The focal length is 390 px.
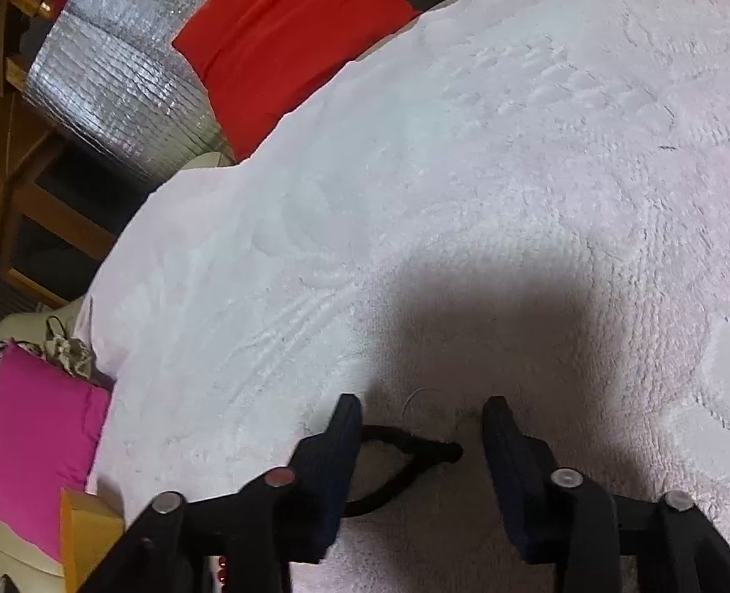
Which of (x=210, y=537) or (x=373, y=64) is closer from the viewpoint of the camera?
(x=210, y=537)

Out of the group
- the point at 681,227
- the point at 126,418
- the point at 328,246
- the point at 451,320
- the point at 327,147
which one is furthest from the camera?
the point at 126,418

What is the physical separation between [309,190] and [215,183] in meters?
0.321

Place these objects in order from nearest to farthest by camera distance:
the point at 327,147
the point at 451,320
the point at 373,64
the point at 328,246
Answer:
the point at 451,320
the point at 328,246
the point at 327,147
the point at 373,64

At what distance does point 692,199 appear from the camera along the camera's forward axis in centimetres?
9.7

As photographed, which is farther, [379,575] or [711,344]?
[379,575]

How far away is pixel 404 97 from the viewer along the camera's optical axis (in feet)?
0.859

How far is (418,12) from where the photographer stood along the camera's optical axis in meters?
0.496

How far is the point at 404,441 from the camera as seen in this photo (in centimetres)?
12.9

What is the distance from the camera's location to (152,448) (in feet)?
0.980

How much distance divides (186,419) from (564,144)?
0.299 meters

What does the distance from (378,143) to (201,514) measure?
0.782 feet

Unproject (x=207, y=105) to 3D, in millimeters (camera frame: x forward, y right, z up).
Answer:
(800, -394, 455)

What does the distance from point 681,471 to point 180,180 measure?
66.4 cm

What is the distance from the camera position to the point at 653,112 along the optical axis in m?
0.119

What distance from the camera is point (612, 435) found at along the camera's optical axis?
9.0 cm

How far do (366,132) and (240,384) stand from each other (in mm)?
196

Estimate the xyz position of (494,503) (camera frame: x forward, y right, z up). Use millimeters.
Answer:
(103, 39, -65)

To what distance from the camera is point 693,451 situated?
71 mm

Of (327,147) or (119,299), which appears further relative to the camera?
(119,299)

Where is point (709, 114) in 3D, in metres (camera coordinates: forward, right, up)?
(0.099, 0.139, 0.079)

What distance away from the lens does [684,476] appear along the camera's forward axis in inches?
2.75

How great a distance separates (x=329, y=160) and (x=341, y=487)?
25.2 cm
